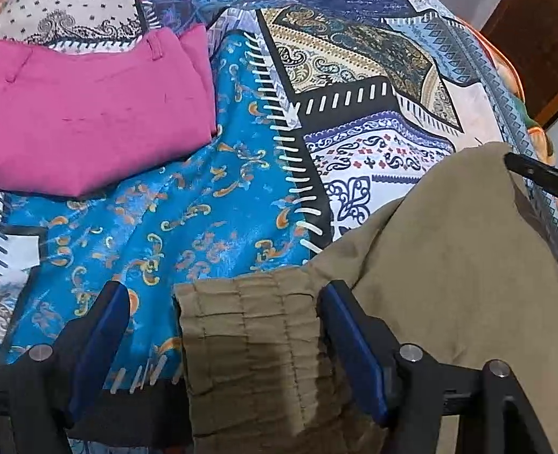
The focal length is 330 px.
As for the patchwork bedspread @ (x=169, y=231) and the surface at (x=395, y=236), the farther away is the patchwork bedspread @ (x=169, y=231).
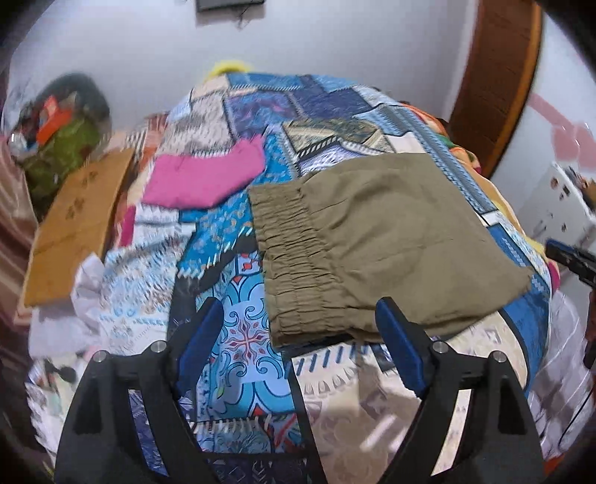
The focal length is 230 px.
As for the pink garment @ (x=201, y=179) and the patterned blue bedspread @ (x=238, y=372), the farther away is the pink garment.
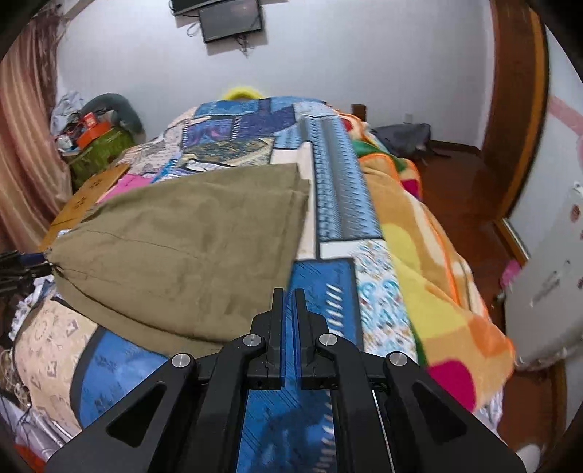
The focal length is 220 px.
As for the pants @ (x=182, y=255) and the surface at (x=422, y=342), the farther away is the pants @ (x=182, y=255).
